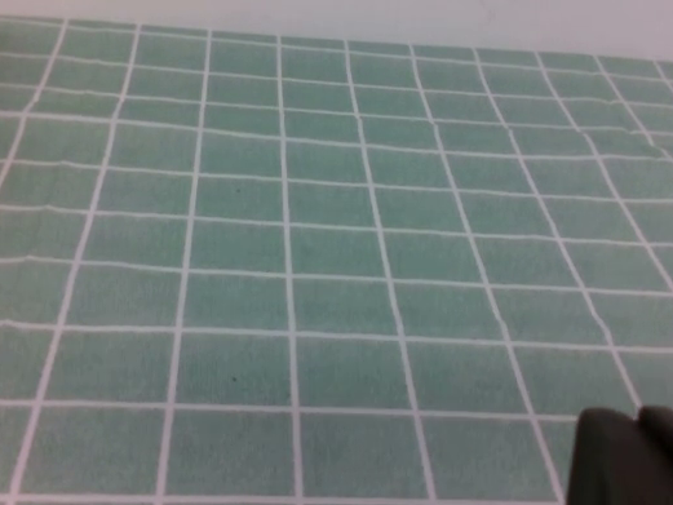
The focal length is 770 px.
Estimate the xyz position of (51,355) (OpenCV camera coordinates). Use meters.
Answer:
(-0.127, 0.046, 0.344)

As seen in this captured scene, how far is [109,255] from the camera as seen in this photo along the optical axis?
1.314 feet

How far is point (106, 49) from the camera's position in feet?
1.865

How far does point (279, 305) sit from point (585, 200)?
0.232m

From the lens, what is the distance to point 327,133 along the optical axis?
52.7cm

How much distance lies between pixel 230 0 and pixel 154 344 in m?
0.354

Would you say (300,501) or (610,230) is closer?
(300,501)

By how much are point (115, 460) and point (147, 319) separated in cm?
8.0

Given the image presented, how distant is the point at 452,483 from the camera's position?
1.066 ft

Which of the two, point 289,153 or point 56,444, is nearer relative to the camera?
point 56,444

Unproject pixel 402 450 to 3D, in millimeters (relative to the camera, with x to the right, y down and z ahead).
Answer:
(28, 84, 334)

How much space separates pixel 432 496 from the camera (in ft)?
1.044

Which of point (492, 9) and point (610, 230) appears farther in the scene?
point (492, 9)

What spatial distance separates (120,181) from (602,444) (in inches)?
15.27

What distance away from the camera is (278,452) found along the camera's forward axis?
0.323 m

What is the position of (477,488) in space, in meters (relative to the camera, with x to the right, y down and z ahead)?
(0.058, 0.098, 0.325)

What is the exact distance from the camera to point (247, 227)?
1.429 ft

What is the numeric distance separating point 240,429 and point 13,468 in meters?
0.089

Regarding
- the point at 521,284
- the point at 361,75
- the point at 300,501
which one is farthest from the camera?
the point at 361,75

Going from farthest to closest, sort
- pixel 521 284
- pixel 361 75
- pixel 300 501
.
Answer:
pixel 361 75 > pixel 521 284 > pixel 300 501

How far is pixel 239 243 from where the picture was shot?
423mm

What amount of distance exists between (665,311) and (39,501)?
0.329m

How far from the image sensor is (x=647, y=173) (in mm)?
549
